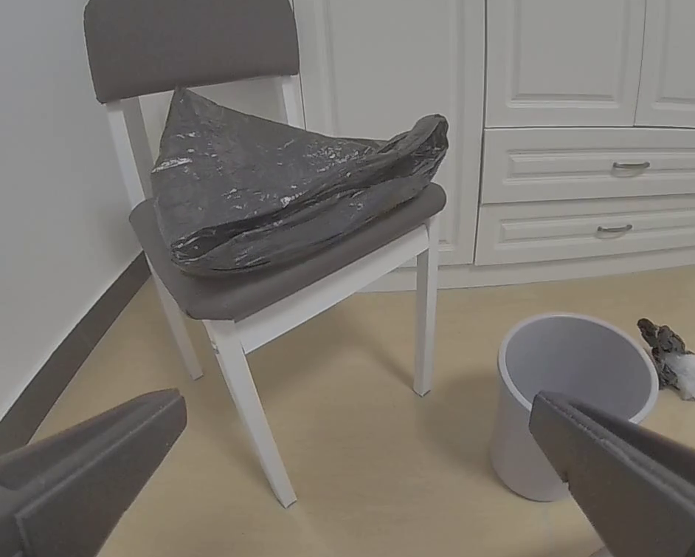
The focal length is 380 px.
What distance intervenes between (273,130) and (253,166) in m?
0.088

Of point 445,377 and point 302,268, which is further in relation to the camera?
point 445,377

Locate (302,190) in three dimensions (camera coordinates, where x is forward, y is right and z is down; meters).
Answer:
(0.346, -0.042, -0.081)

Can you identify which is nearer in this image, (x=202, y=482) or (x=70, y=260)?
(x=202, y=482)

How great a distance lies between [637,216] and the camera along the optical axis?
0.878 meters

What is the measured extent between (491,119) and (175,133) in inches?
25.57

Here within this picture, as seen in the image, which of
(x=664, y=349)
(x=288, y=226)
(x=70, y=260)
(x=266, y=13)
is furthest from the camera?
(x=70, y=260)

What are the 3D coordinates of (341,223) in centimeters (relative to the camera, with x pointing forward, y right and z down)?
(37.7, -0.6, -5.4)

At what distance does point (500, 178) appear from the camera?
0.835 meters

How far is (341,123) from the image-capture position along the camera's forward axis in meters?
0.788

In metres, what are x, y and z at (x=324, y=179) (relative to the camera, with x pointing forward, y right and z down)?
(0.360, -0.022, -0.095)

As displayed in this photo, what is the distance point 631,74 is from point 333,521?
3.575 ft

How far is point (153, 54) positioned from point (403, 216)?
467 millimetres

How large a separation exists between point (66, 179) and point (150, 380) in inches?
21.15

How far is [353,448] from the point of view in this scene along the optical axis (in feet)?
2.238

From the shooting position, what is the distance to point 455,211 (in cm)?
90.0

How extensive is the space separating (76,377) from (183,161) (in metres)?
0.729

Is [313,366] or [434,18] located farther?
[313,366]

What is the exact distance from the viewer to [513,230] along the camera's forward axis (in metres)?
0.920

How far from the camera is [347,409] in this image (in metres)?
0.755

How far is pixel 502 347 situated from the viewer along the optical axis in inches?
21.01

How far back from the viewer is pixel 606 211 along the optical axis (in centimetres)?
87.4

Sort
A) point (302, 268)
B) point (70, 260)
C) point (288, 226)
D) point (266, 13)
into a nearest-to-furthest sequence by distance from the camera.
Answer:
1. point (288, 226)
2. point (302, 268)
3. point (266, 13)
4. point (70, 260)
